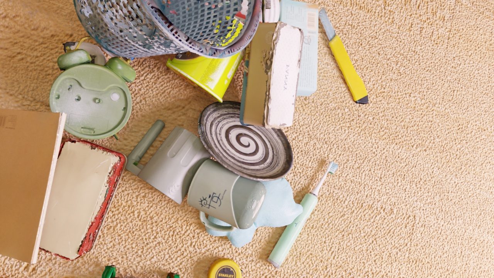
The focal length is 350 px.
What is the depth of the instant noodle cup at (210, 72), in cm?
59.0
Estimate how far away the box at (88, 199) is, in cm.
53.0
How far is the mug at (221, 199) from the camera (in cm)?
57.1
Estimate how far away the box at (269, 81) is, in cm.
58.7
